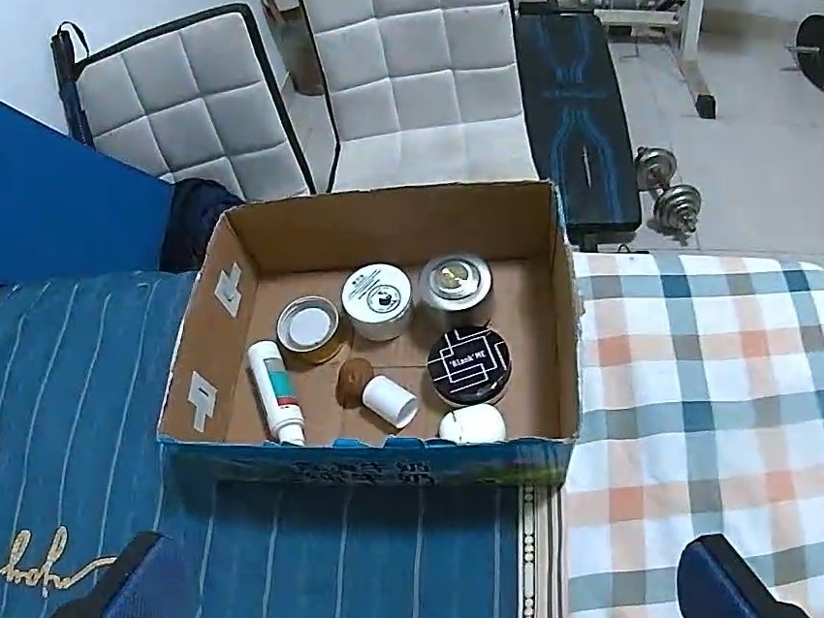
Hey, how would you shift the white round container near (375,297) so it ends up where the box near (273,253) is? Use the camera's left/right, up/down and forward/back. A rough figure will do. 11 cm left / 6 cm up / 5 cm forward
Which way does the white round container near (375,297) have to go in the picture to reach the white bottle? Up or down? Down
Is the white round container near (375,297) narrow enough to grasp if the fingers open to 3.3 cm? Nope
